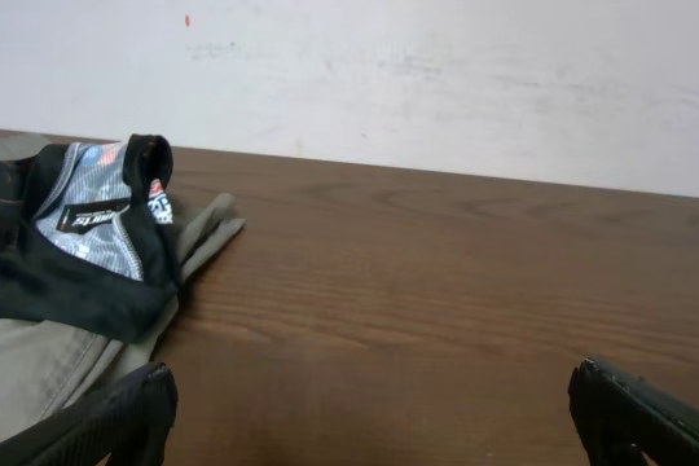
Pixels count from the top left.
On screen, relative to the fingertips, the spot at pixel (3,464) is lower.
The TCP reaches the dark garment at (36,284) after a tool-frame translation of 19.2 centimetres to the left, 5.7 centimetres down and 12.8 centimetres forward.
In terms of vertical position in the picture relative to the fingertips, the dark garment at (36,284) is further up.
